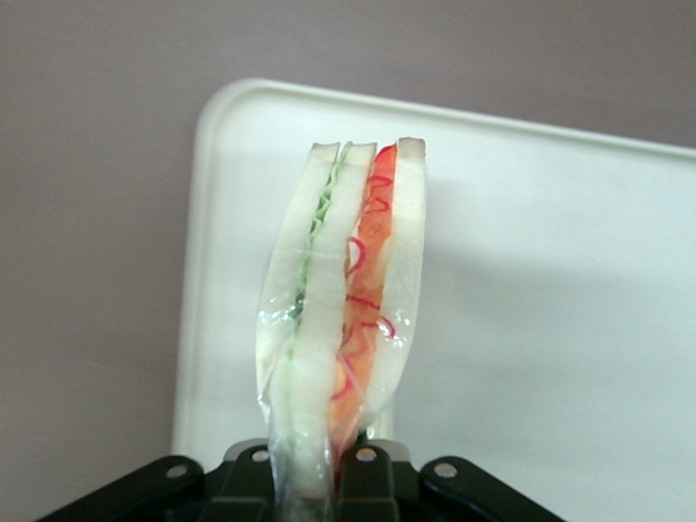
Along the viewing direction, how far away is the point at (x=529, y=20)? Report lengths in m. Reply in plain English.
As far as I can tell, the point at (x=529, y=20) is 0.248 m from the camera.
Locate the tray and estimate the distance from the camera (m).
(x=582, y=332), 0.278 m
